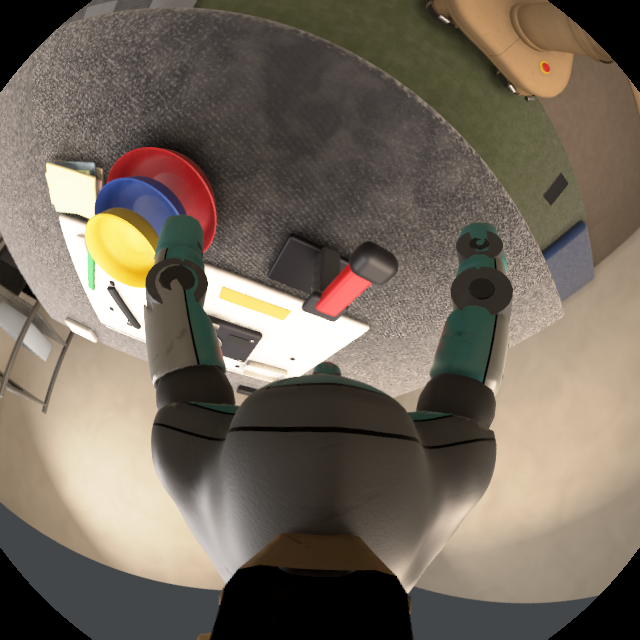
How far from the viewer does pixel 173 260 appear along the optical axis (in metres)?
0.07

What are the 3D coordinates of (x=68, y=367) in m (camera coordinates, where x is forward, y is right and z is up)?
(1.330, -2.456, -0.464)

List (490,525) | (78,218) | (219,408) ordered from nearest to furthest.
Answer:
1. (219,408)
2. (78,218)
3. (490,525)

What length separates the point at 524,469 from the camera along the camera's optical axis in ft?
3.57

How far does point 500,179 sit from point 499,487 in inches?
86.04

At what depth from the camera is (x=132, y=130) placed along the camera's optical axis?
0.537 ft

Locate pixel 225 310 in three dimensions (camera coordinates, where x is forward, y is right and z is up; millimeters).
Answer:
(462, -195, 20)

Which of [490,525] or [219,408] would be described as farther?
[490,525]

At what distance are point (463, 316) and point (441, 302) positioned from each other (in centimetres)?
41.6

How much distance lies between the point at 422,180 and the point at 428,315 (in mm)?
299

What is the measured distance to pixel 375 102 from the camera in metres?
0.17

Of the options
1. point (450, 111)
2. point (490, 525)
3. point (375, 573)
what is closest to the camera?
point (375, 573)

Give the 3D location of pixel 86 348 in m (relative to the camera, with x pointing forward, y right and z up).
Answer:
(1.527, -2.331, -0.285)

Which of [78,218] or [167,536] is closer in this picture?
[78,218]

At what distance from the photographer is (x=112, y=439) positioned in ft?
4.40

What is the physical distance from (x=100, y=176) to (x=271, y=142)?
0.28m

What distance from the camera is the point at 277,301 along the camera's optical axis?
16.93 inches

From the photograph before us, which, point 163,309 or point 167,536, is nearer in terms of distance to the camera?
point 163,309

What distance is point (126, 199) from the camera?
19.6 cm

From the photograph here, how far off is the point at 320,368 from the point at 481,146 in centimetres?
112.1

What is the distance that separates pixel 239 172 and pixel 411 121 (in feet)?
0.69

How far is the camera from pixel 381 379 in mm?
787

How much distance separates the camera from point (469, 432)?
0.139 feet
